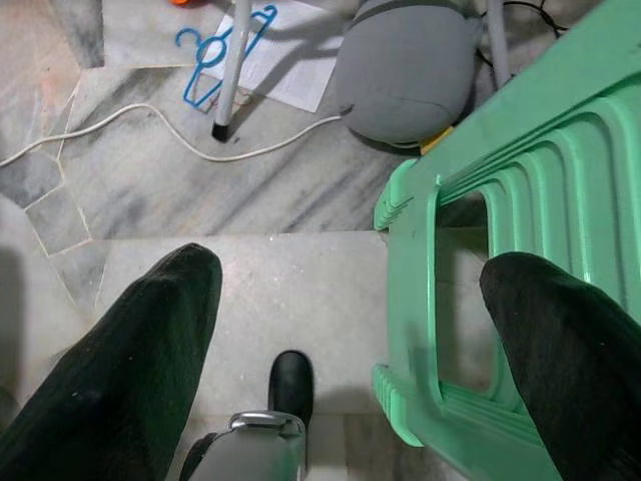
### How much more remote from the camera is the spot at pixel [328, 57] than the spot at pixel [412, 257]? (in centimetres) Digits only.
26.7

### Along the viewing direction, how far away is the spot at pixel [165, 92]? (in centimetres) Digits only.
74.0

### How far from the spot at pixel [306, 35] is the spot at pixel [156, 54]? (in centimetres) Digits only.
28.2

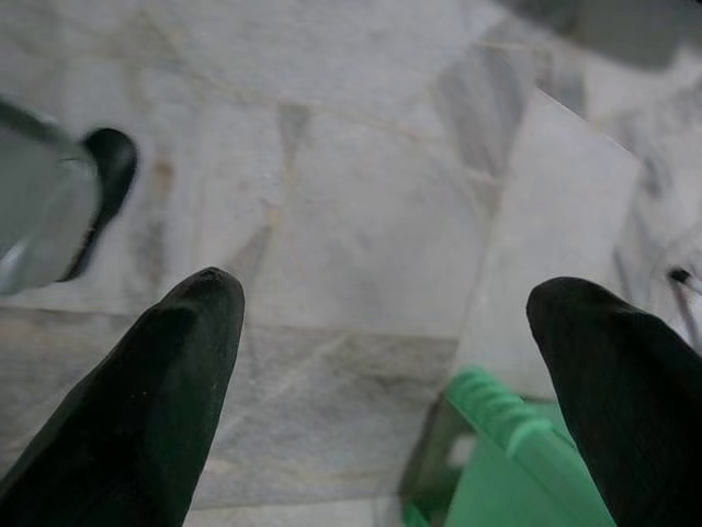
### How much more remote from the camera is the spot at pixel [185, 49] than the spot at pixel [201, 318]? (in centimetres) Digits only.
48.0

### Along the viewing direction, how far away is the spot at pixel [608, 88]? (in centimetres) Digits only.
78.9

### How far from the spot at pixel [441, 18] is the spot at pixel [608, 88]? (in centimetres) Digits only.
36.2

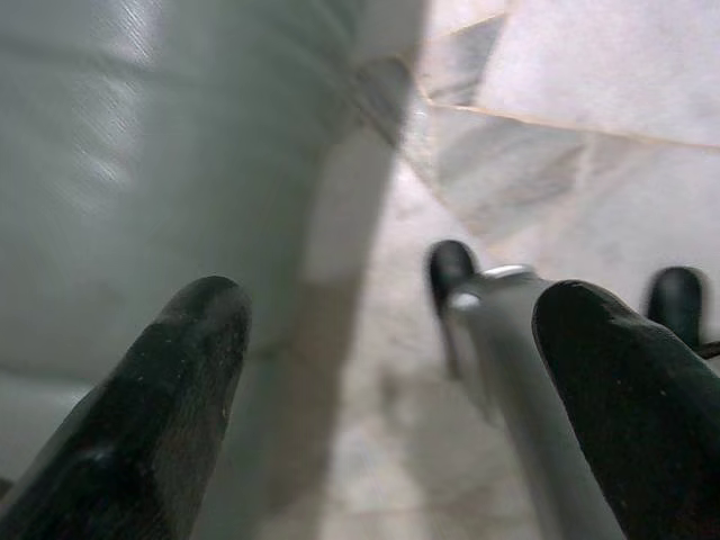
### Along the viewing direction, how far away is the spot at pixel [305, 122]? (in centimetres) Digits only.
24.1

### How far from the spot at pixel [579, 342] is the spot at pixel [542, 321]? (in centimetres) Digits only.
1.7

